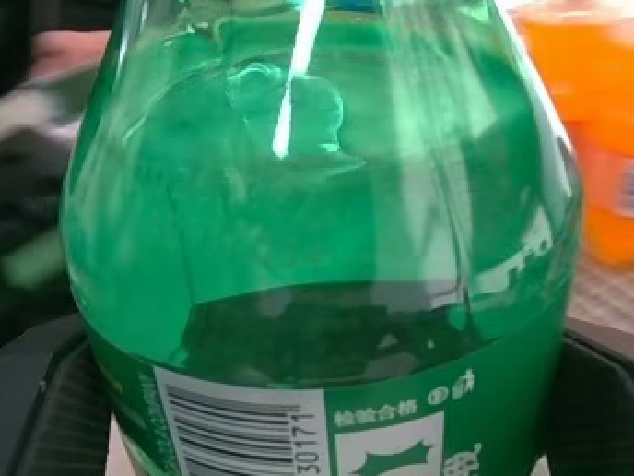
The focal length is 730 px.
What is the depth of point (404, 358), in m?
0.065
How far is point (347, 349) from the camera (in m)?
0.065
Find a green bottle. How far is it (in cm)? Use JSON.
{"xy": [360, 443], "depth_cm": 6.8}
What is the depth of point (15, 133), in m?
0.145
